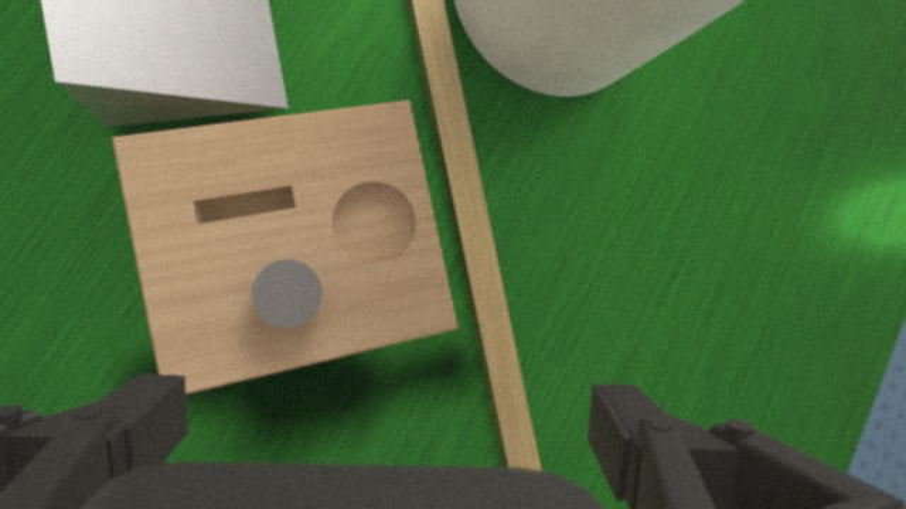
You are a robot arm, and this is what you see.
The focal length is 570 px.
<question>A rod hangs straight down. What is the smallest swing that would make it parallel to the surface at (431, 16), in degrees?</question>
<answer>90 degrees</answer>
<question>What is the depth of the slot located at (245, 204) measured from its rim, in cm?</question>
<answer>1 centimetre</answer>
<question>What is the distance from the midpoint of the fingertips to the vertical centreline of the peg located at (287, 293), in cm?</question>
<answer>4 centimetres</answer>
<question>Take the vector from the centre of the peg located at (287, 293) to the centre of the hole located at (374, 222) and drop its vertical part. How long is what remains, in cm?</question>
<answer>3 centimetres</answer>
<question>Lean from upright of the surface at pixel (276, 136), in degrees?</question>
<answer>90 degrees</answer>
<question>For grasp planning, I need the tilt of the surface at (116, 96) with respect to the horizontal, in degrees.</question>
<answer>90 degrees</answer>
